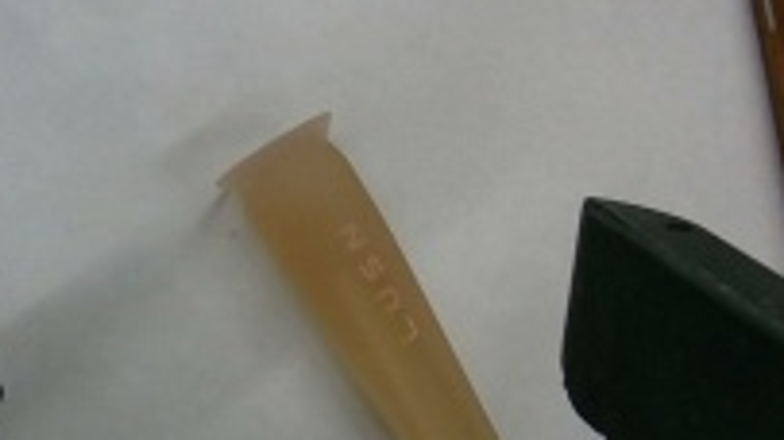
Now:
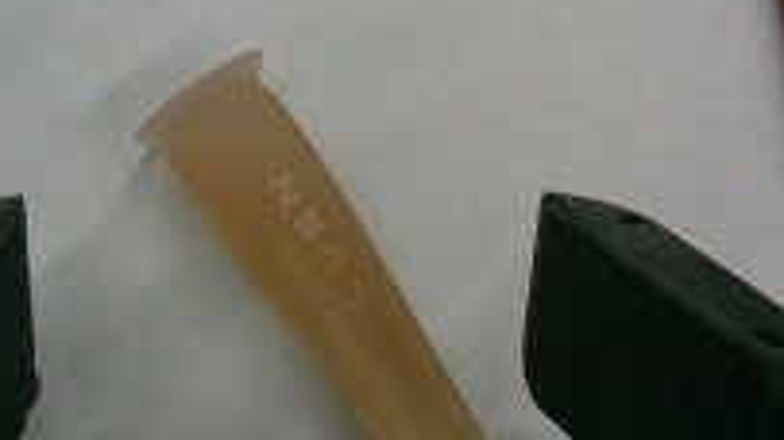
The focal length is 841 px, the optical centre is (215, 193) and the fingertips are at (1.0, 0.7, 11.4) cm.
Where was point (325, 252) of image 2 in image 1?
[383, 293]
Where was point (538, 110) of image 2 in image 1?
[560, 177]
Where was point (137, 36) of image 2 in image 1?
[213, 91]
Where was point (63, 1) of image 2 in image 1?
[149, 56]
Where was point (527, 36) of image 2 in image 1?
[552, 112]
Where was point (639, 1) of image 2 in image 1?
[648, 88]
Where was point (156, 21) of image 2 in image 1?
[230, 79]
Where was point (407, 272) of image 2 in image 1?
[447, 313]
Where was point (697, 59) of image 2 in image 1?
[697, 141]
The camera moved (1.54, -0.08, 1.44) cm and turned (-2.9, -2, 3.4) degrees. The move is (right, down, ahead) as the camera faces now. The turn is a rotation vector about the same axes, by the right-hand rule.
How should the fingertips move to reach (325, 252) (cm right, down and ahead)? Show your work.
Same point in image 1: (383, 293)
Lens distortion: small
With the camera's turn undone = (383, 293) rotated by (2.9, 2, -3.4) degrees = (417, 240)
Disparity in x = 417 - 325 = 92 px
Pixels from centre = 417 - 215 = 202 px
Depth = (focal length * move right - pixels from centre * move ahead) / disparity = (841 * 1.54 - 202 * 1.44) / 92 = (1295.14 - 290.88) / 92 = 1004.26 / 92 = 10.9 cm
Right of the camera = (x - centre x) * depth / focal length = (325 - 215) * 10.9 / 841 = 1.4 cm
Down from the camera = (y - centre y) * depth / focal length = (252 - 193) * 10.9 / 841 = 0.8 cm
Offset = (right, down, depth) - fingertips = (1.4, 0.8, 10.9) - (1.0, 0.7, 11.4) = (0.4, 0.1, -0.5) cm
Would closing now pinch that exact spot? yes
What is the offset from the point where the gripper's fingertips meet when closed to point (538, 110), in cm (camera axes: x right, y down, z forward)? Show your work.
Same point in image 1: (560, 177)
Lens distortion: small
With the camera's turn undone = (560, 177) rotated by (2.9, 2, -3.4) degrees = (593, 112)
Disparity in x = 593 - 538 = 55 px
Pixels from centre = 593 - 215 = 378 px
Depth = (focal length * move right - pixels from centre * move ahead) / disparity = (841 * 1.54 - 378 * 1.44) / 55 = (1295.14 - 544.32) / 55 = 750.82 / 55 = 13.7 cm
Right of the camera = (x - centre x) * depth / focal length = (538 - 215) * 13.7 / 841 = 5.3 cm
Down from the camera = (y - centre y) * depth / focal length = (110 - 193) * 13.7 / 841 = -1.4 cm
Offset = (right, down, depth) - fingertips = (5.3, -1.4, 13.7) - (1.0, 0.7, 11.4) = (4.3, -2.1, 2.3) cm
Would closing now pinch that exact spot? no
